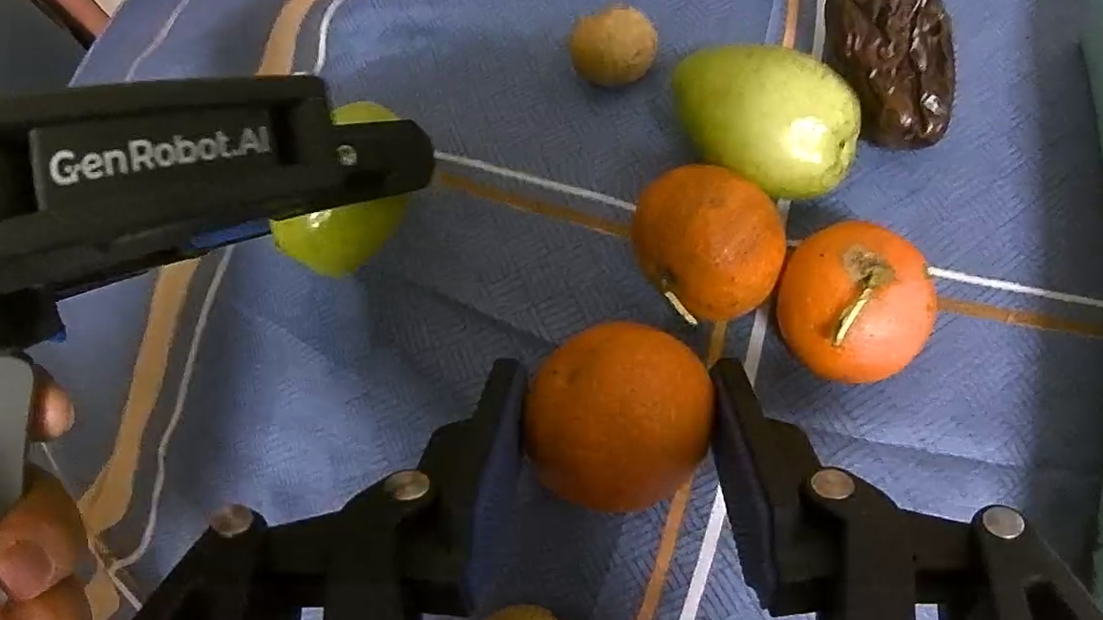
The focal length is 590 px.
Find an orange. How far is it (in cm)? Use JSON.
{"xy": [619, 414], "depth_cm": 9.7}
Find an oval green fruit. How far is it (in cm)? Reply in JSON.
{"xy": [342, 227], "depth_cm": 13.6}
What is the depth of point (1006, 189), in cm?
13.3
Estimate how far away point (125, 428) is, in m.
0.18
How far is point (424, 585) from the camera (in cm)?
6.2
